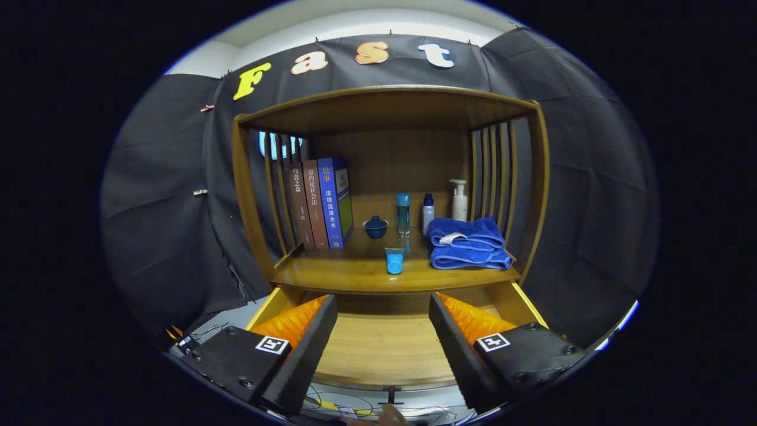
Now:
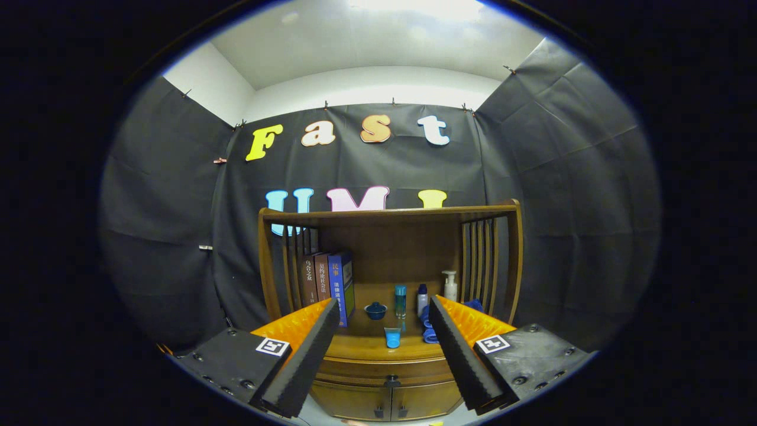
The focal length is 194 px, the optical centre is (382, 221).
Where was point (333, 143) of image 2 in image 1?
[325, 67]
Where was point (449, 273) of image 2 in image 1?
[458, 182]
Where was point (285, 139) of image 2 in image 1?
[274, 72]
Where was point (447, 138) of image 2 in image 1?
[451, 62]
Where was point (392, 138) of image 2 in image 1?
[390, 59]
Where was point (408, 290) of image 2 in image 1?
[412, 202]
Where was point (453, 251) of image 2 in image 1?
[461, 164]
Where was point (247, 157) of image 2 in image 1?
[235, 96]
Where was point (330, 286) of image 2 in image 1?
[322, 195]
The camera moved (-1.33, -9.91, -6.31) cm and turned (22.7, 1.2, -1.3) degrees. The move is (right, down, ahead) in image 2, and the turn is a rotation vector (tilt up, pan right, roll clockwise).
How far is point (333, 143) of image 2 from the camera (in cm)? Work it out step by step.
Same point in image 1: (325, 67)
Lens distortion: too large to triangulate
Depth by eye ≈ 109.9 cm
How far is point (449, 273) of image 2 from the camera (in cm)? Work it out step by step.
Same point in image 1: (458, 182)
Lens distortion: too large to triangulate
Depth by eye ≈ 59.7 cm
